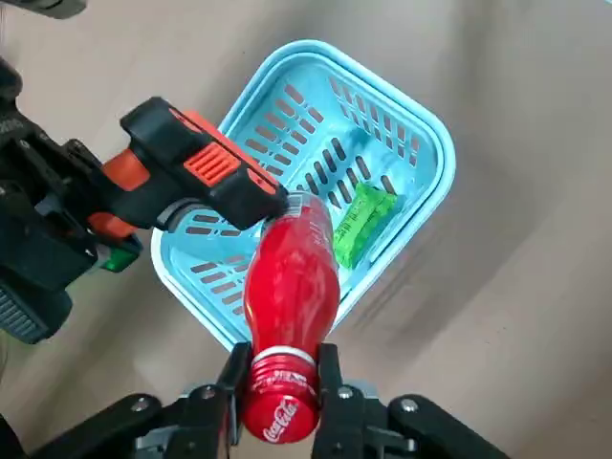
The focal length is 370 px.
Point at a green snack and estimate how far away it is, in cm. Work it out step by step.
Pixel: (360, 222)
Opposite edges: (341, 265), (378, 190)
Size in pixels = sqrt((378 - 341)^2 + (265 - 190)^2) = 84 px
Actual size: about 11.6 cm
Depth = focal length * actual size / size in pixels = 370 * 11.6 / 84 = 51.1 cm
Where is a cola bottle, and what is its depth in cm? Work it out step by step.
Pixel: (289, 277)
Opposite edges: (245, 318), (333, 319)
Size in pixels = sqrt((333 - 245)^2 + (319 - 318)^2) = 88 px
Actual size: about 3.8 cm
Depth = focal length * actual size / size in pixels = 370 * 3.8 / 88 = 16.0 cm
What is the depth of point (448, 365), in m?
0.507
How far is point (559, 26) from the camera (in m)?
0.468
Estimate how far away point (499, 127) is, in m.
0.488
